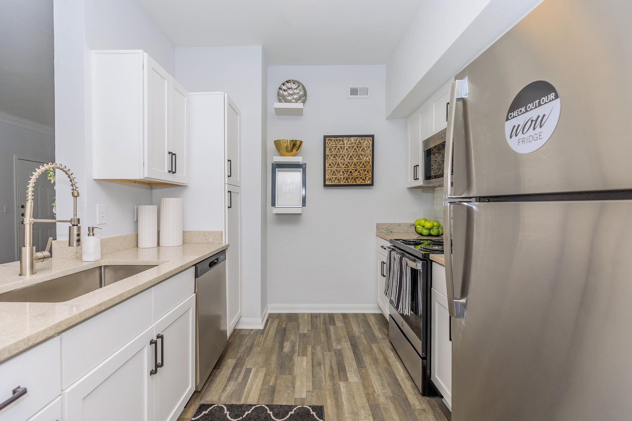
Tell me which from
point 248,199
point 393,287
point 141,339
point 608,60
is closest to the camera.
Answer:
point 608,60

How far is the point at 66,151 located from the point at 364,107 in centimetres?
278

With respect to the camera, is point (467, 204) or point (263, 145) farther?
point (263, 145)

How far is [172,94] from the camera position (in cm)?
223

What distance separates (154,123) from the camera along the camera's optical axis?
199 cm

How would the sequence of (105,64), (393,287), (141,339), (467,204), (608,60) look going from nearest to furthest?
(608,60), (467,204), (141,339), (105,64), (393,287)

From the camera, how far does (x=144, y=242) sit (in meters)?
2.31

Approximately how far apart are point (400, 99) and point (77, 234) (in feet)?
8.78

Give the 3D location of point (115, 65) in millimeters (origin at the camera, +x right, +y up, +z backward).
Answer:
(-1232, 895, -1854)

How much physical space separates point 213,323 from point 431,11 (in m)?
2.68

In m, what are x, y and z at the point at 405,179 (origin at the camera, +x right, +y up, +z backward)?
(1.04, 0.36, -3.49)

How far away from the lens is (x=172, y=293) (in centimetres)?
160

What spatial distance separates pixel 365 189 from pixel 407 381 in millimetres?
2010

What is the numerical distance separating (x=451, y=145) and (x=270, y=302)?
2.96 metres

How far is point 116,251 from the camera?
6.88 ft

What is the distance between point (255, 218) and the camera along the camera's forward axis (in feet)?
9.90

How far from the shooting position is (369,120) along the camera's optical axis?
3488mm

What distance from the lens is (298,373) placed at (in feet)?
7.37

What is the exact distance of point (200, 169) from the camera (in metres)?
2.55

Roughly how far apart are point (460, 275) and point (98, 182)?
2.15 meters

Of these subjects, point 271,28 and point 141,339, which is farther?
point 271,28

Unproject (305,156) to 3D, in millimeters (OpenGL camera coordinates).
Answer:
(-127, 624, -3486)
